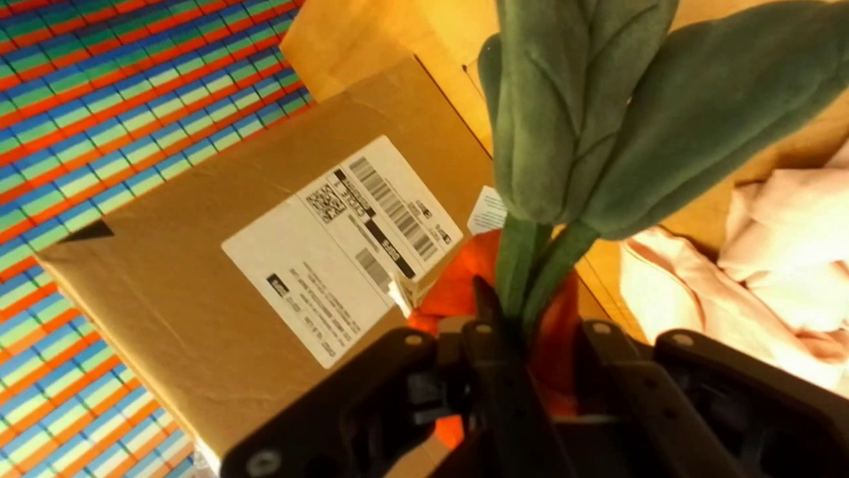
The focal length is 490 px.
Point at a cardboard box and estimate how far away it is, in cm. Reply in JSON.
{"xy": [190, 322], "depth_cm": 28.1}
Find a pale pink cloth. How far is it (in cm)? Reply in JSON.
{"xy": [765, 301], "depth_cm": 30.4}
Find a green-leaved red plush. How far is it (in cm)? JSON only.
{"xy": [635, 107], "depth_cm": 11.4}
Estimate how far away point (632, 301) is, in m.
0.403
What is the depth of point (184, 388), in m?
0.272
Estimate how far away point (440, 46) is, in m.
0.404
